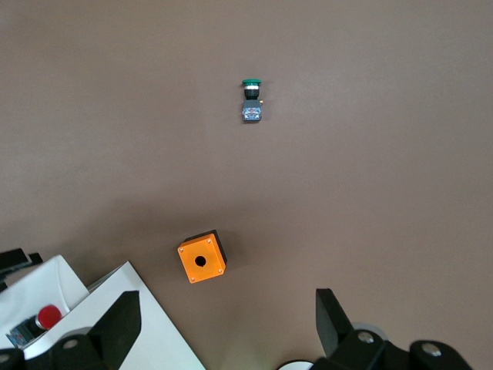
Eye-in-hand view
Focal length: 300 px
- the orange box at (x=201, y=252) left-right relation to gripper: left
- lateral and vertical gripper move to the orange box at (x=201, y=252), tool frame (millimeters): left by 78, down by 120
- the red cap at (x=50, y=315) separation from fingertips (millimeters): 425
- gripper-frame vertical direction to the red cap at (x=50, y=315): down
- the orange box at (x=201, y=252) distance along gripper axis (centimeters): 41.7
